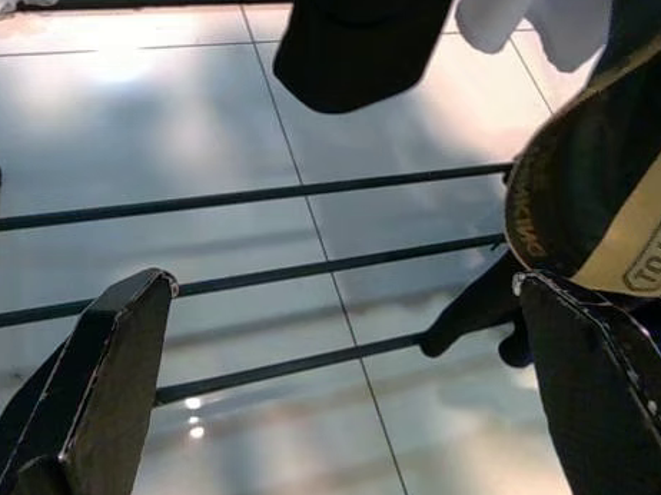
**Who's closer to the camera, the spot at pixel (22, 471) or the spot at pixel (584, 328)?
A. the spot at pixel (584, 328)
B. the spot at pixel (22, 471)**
B

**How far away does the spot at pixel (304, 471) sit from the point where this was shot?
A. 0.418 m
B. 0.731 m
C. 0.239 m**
B

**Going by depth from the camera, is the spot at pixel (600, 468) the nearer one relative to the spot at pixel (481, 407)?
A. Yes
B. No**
A

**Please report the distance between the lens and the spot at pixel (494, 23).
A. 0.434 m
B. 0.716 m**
A

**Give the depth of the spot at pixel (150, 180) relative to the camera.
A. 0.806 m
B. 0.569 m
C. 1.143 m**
A

